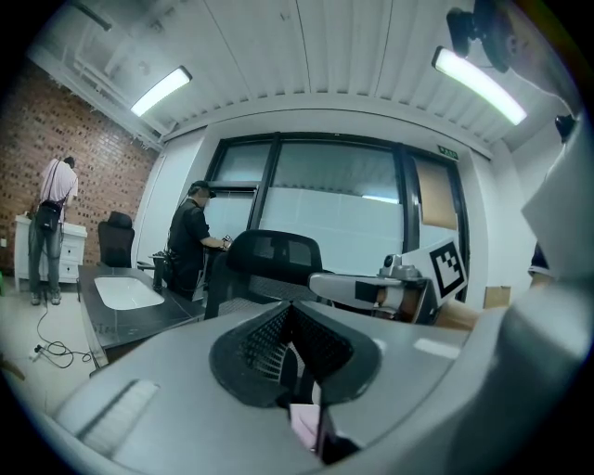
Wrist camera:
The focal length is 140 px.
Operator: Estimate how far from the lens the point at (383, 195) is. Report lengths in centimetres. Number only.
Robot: 142
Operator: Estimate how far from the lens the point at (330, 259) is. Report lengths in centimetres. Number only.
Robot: 137
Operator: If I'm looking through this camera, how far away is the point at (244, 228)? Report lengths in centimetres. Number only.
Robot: 154
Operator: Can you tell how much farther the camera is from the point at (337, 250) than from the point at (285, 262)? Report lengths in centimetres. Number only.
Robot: 90
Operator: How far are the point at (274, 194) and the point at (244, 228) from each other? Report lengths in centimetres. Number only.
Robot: 52
